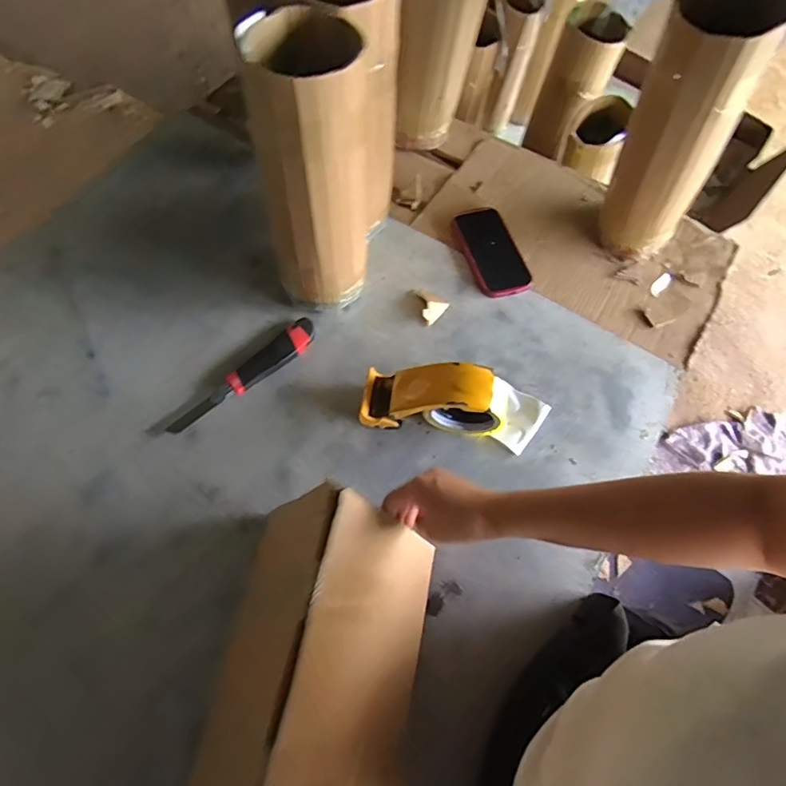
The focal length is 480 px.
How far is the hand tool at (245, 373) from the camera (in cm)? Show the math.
Edge pixels: (174, 433), (313, 322)
True size parallel to the image plane: about 23.2 cm
Apparent size = sqrt((313 - 174)^2 + (433 - 322)^2) = 178 px
Depth = focal length * true size / apparent size = 480 * 23.2 / 178 = 62.6 cm
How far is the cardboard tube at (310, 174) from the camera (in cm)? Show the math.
Edge pixels: (293, 5), (331, 307)
True size parallel to the image plane: about 36.1 cm
Apparent size = sqrt((331 - 293)^2 + (307 - 5)^2) = 304 px
Depth = focal length * true size / apparent size = 480 * 36.1 / 304 = 57.0 cm
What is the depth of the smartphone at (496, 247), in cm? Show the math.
Edge pixels: (469, 211), (512, 295)
True size parallel to the image plane: about 14.3 cm
Apparent size = sqrt((512 - 469)^2 + (295 - 211)^2) = 94 px
Depth = focal length * true size / apparent size = 480 * 14.3 / 94 = 73.0 cm
